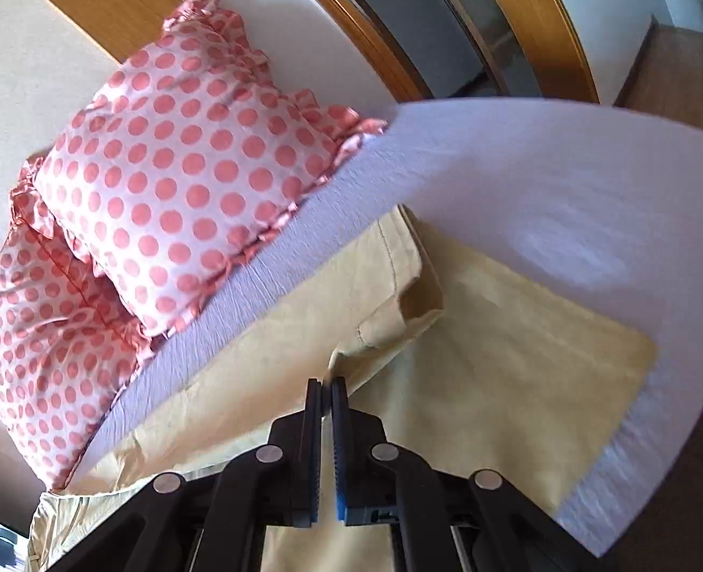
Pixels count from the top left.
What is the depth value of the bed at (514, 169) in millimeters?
219
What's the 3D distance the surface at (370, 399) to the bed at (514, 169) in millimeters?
194
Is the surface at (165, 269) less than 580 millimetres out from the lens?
yep
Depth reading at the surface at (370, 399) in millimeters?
166
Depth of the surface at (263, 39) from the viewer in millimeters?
469
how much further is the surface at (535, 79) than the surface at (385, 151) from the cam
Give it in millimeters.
775
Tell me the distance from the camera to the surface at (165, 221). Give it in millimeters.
348
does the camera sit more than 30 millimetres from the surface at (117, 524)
yep
